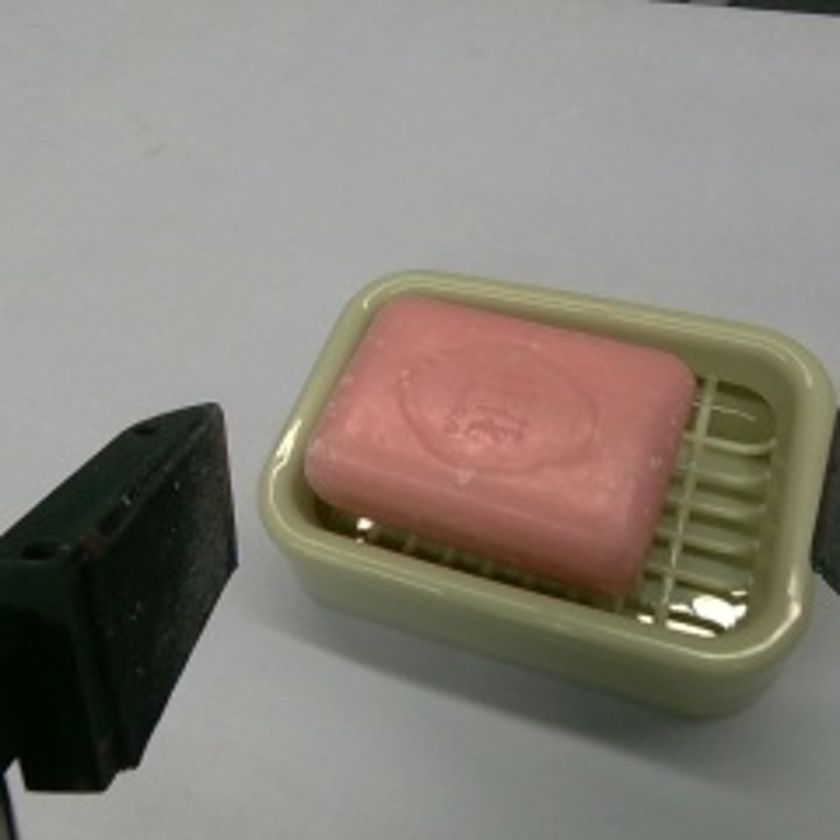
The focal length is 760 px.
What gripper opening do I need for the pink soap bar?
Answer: approximately 5.2 centimetres
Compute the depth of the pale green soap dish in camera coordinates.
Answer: approximately 14.7 centimetres
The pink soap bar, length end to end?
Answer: approximately 7.4 centimetres
